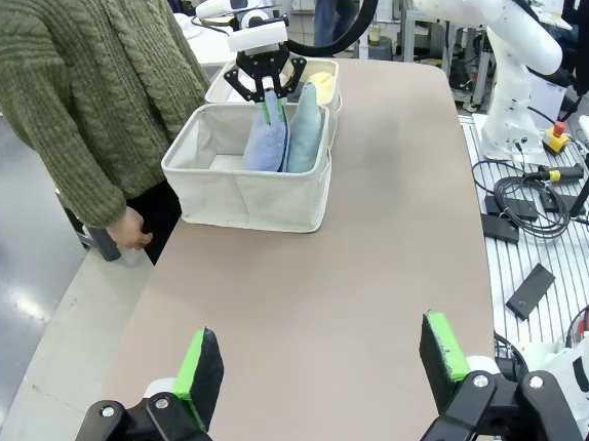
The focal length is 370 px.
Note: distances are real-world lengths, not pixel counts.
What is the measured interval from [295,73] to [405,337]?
1.441ft

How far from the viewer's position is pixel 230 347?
0.542 metres

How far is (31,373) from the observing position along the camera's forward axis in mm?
1345

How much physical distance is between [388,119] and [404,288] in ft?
1.600

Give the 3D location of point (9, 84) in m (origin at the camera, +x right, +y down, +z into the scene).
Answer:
(-0.456, -0.222, 0.446)

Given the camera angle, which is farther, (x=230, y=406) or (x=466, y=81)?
(x=466, y=81)

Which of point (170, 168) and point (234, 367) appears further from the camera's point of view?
point (170, 168)

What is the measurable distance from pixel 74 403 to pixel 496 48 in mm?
2012

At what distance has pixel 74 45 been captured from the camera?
52.8cm

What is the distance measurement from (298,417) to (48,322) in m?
1.687

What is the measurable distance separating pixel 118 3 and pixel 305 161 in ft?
1.603

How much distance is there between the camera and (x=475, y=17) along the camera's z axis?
0.574 meters

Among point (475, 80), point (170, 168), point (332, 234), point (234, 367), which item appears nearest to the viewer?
point (234, 367)

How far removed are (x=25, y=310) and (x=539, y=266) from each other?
2.252 meters

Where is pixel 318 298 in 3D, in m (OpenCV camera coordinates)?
(0.039, 0.126, 0.589)

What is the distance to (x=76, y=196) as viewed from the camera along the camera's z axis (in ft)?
1.951

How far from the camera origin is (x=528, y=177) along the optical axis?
2.955 ft

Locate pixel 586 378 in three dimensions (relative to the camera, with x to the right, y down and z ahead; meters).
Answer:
(0.433, 0.230, 0.390)

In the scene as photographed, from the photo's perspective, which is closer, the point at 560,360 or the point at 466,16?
the point at 560,360

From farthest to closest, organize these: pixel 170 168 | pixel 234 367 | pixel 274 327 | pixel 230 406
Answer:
pixel 170 168 > pixel 274 327 > pixel 234 367 > pixel 230 406

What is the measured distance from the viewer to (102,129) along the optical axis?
64.2 centimetres

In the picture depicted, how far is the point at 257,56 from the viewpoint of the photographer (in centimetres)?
51.4

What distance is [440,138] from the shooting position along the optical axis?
0.842 metres
